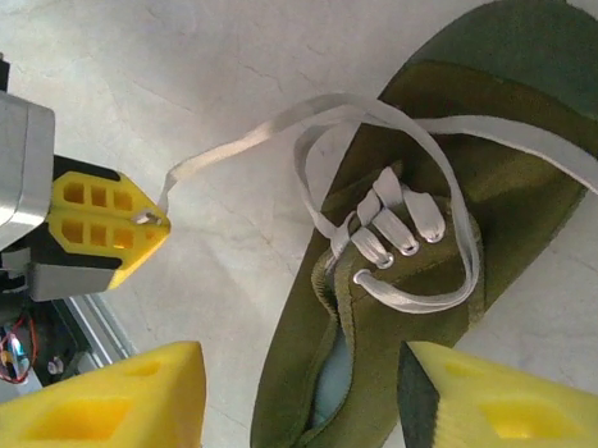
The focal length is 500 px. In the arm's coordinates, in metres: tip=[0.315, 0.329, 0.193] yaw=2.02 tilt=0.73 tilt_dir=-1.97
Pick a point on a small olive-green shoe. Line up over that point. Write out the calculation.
Small olive-green shoe: pixel (528, 60)
Spot straight below the gripper: (456, 285)
Error right in the image ≈ 0.026 m
Error up in the image ≈ 0.088 m
Image right, in the arm's axes = (cos(yaw), sin(yaw)) = (cos(2.02), sin(2.02)) = (-0.434, 0.901)
Image up, in the arm's axes = (-sin(yaw), cos(yaw)) = (-0.901, -0.434)
Move = error right × image right + error up × image up = 0.026 × (-0.434, 0.901) + 0.088 × (-0.901, -0.434) = (-0.091, -0.015) m
New position = tip + move = (0.315, 0.329) + (-0.091, -0.015) = (0.224, 0.314) m
Distance to move = √((-0.091)² + (-0.015)²) = 0.092 m
Lined up to begin with (within 0.02 m)? 0.092 ≥ 0.02, so no
